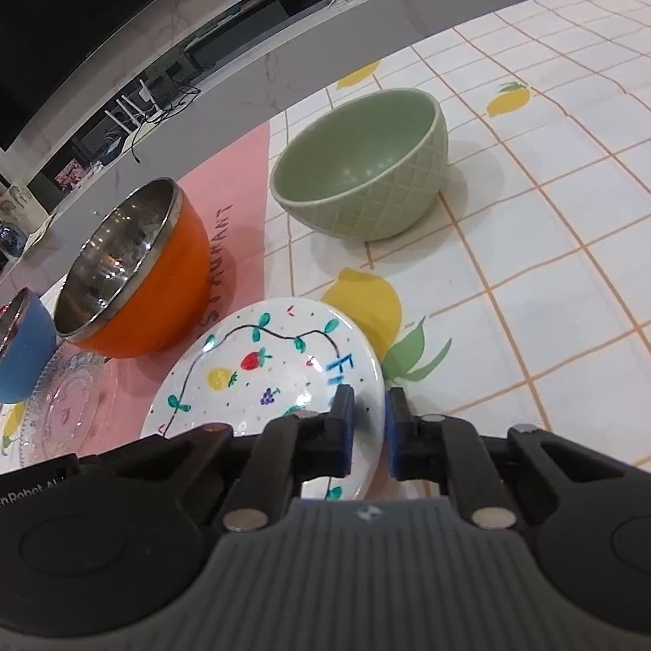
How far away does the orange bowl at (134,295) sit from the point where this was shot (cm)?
18.9 centimeters.
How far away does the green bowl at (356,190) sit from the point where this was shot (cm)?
16.6 centimeters.
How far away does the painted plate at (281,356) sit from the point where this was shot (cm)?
18.3 centimeters.
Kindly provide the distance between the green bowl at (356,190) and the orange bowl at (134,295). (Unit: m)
0.123 meters.
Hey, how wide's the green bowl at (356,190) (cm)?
8.0 centimeters.
